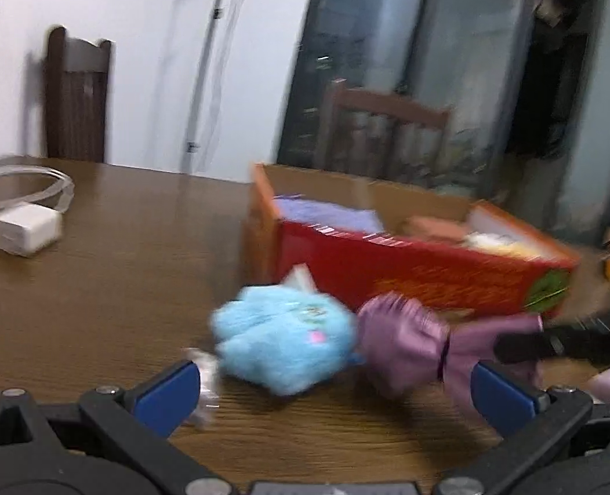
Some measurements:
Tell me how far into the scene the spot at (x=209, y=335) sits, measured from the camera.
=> 28.8cm
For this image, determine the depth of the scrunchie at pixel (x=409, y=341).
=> 22.8cm
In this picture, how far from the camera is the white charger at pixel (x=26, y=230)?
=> 31.6cm
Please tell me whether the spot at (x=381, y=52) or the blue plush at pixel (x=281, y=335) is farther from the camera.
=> The spot at (x=381, y=52)
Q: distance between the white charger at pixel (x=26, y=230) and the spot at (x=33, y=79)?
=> 55.5cm
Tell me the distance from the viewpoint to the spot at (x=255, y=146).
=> 195.9cm
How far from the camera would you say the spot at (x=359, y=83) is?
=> 204.1cm
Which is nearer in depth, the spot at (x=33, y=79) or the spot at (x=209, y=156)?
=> The spot at (x=33, y=79)
